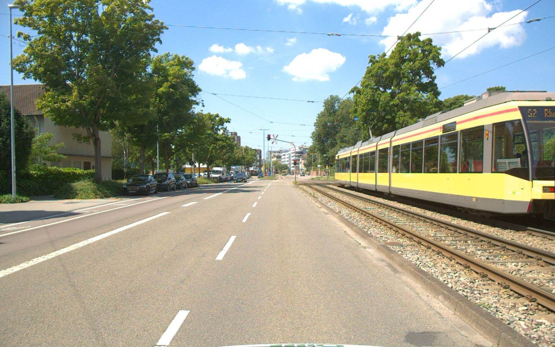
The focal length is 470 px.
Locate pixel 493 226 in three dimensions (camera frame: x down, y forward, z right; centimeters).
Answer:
(145, 1279, 581)

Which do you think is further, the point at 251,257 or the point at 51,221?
the point at 51,221

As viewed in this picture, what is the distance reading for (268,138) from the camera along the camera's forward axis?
2510 inches

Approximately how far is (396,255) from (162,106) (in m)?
39.1

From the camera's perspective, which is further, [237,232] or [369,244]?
[237,232]

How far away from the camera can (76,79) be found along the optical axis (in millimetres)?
36366

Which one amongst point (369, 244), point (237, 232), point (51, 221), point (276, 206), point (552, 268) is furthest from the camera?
point (276, 206)

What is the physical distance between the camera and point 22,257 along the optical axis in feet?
27.0

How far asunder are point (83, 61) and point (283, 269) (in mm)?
33265

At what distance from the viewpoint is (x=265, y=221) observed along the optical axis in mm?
14416

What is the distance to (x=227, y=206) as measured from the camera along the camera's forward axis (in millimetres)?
19921

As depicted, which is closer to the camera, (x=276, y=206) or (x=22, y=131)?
(x=276, y=206)

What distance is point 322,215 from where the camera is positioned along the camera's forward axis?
16.3 metres

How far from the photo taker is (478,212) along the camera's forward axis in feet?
47.2

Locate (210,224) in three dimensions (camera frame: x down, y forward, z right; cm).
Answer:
(146, 1339, -206)

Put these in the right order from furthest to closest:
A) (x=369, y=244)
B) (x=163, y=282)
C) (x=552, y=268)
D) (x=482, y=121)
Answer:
(x=482, y=121) → (x=369, y=244) → (x=552, y=268) → (x=163, y=282)

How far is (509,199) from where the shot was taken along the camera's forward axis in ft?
38.4

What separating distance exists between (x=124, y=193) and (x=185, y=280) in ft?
94.8

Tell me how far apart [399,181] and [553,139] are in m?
8.32

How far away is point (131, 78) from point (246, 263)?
1196 inches

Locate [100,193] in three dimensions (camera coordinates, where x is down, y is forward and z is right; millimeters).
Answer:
(1430, 30773, -11974)

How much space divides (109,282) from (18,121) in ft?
87.5

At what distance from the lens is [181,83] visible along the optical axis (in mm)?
44888
